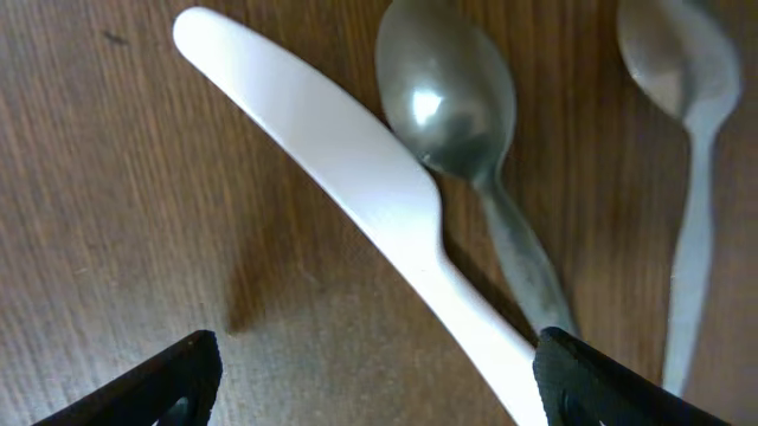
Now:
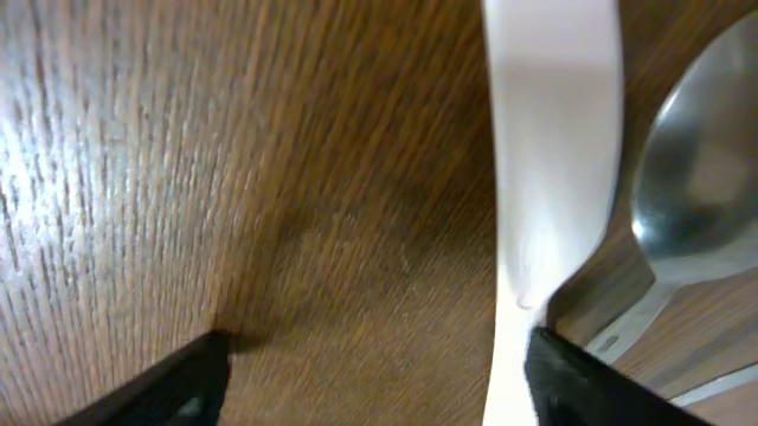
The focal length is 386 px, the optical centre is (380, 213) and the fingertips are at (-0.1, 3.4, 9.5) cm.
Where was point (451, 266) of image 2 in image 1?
[350, 268]
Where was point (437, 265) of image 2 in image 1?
[339, 272]
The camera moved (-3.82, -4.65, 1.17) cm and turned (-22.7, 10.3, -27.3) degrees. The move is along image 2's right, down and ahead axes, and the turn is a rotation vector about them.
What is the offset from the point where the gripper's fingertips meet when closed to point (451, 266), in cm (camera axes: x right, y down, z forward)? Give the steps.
Same point in image 1: (350, 268)
Lens distortion: small
Without the rotation = (350, 268) rotated by (22.7, -10.3, 27.3) degrees = (292, 78)
Disparity in y = 78 - 266 = -188 px
Pixels from centre = 78 - 213 = -135 px
Depth = (focal length × move down - pixels from centre × move ahead) / disparity = (386 × (-4.65) - (-135) × 1.17) / (-188) = (-1794.9 - (-157.95)) / (-188) = -1636.95 / (-188) = 8.7 cm
Right of the camera = (x - centre x) × depth / focal length = (451 - 380) × 8.7 / 386 = 1.6 cm
Down from the camera = (y - centre y) × depth / focal length = (266 - 213) × 8.7 / 386 = 1.2 cm
Offset = (right, down, depth) - fingertips = (1.6, 1.2, 8.7) - (-0.1, 3.4, 9.5) = (1.7, -2.2, -0.8) cm
Between the fingers? no
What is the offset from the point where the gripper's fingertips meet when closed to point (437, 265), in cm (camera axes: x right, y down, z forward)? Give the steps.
Same point in image 1: (339, 272)
Lens distortion: small
Without the rotation = (339, 272) rotated by (22.7, -10.3, 27.3) degrees = (280, 76)
Disparity in y = 76 - 265 = -189 px
Pixels from centre = 76 - 213 = -137 px
Depth = (focal length × move down - pixels from centre × move ahead) / disparity = (386 × (-4.65) - (-137) × 1.17) / (-189) = (-1794.9 - (-160.29)) / (-189) = -1634.61 / (-189) = 8.6 cm
Right of the camera = (x - centre x) × depth / focal length = (437 - 380) × 8.6 / 386 = 1.3 cm
Down from the camera = (y - centre y) × depth / focal length = (265 - 213) × 8.6 / 386 = 1.2 cm
Offset = (right, down, depth) - fingertips = (1.3, 1.2, 8.6) - (-0.1, 3.4, 9.5) = (1.4, -2.2, -0.9) cm
Between the fingers? no
